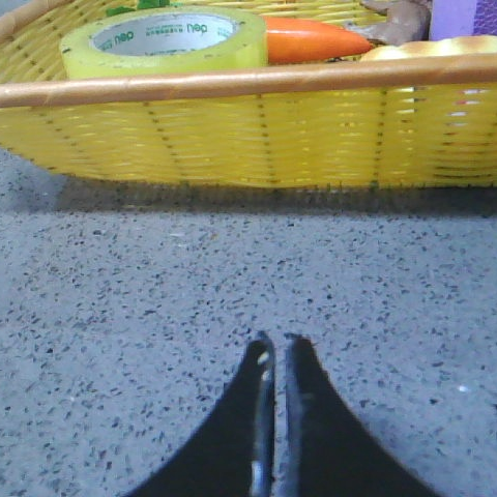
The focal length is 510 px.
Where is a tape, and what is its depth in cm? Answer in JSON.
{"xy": [171, 38], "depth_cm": 30.7}
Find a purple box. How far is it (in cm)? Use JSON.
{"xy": [457, 18], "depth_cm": 31.1}
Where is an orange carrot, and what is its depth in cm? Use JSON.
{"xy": [295, 40], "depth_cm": 34.2}
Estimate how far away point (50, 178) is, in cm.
27.7
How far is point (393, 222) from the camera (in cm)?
22.5
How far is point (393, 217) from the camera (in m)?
0.227
